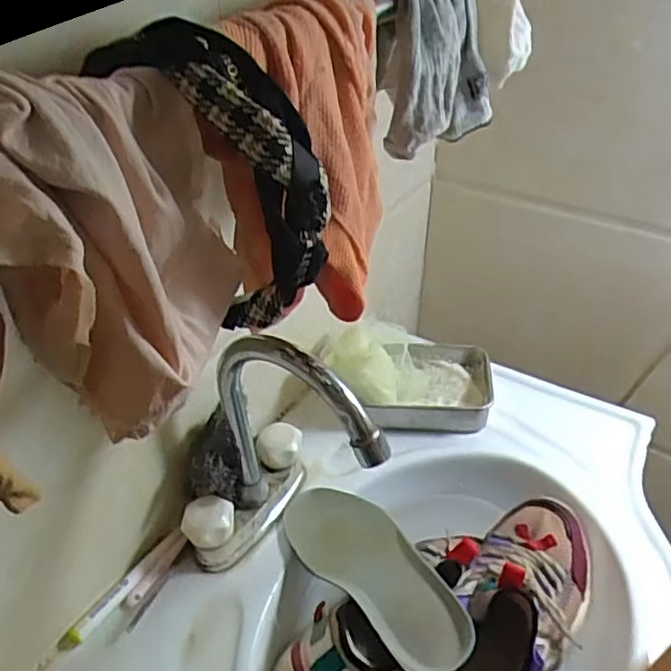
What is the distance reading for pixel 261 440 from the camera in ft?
1.990

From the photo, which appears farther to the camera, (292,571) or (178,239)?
(292,571)

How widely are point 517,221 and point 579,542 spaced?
402mm

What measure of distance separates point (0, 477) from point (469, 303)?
726 millimetres

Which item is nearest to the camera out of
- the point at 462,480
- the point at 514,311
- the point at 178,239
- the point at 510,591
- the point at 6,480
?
the point at 6,480

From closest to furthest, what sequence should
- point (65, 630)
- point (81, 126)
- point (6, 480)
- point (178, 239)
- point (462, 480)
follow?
1. point (6, 480)
2. point (81, 126)
3. point (178, 239)
4. point (65, 630)
5. point (462, 480)

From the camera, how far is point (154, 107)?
271mm

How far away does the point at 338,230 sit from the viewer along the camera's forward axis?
379 millimetres

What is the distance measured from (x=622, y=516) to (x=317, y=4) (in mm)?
503

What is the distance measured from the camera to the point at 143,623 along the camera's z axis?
51.8 cm

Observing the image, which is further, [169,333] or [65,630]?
[65,630]

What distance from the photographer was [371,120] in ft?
1.338

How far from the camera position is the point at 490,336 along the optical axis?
2.905ft

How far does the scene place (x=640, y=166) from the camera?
0.694 metres

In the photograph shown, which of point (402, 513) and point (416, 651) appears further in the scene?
point (402, 513)

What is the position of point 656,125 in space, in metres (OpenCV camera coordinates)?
(0.312, -0.205, 0.643)

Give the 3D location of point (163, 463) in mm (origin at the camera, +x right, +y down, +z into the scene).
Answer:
(-145, 108, 555)

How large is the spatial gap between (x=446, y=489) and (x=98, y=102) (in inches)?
20.08

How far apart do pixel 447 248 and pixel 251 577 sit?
485mm

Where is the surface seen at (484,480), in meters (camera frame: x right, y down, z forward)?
(0.147, 0.143, 0.646)

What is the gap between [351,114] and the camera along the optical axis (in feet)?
1.239

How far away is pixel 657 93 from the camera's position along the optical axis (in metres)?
0.620

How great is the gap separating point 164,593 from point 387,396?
0.273 m
